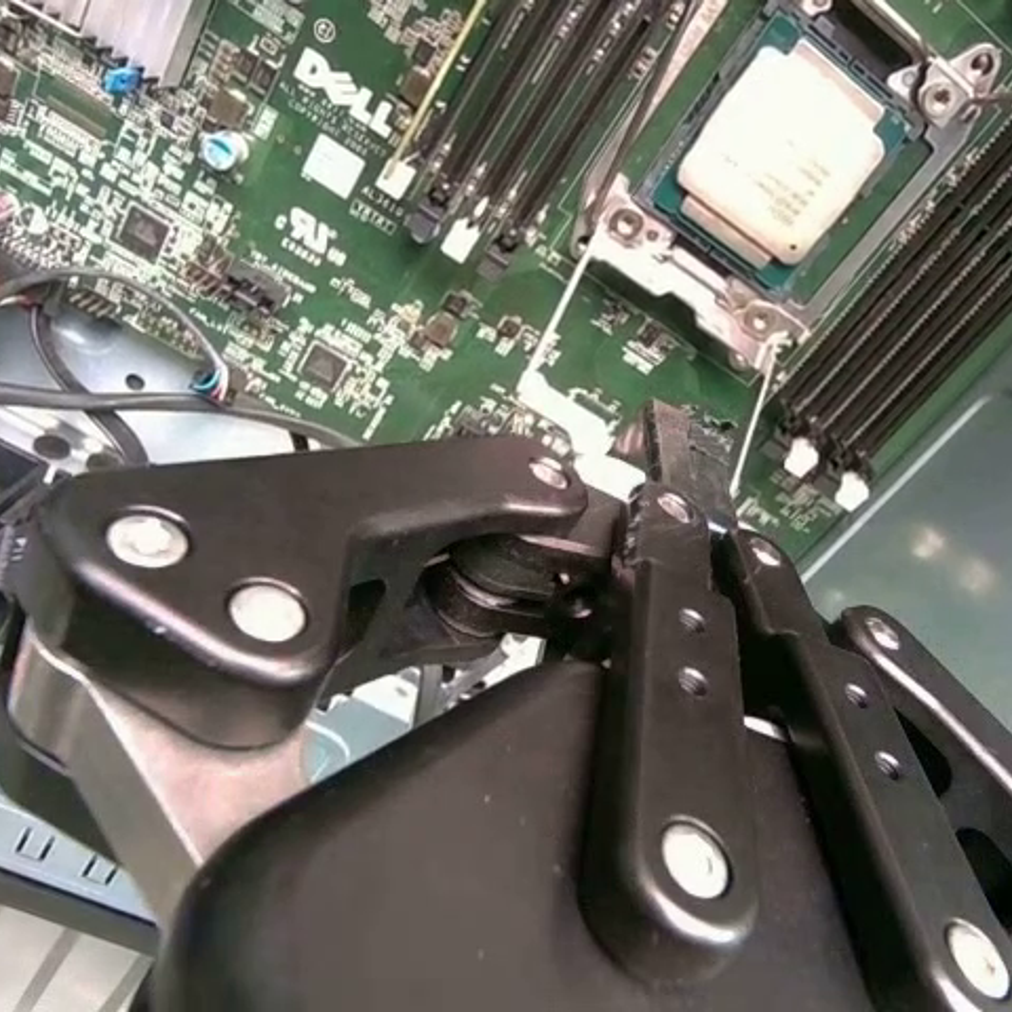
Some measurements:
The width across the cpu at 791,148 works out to 4.3 cm.
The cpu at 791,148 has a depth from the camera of 21.0 cm.
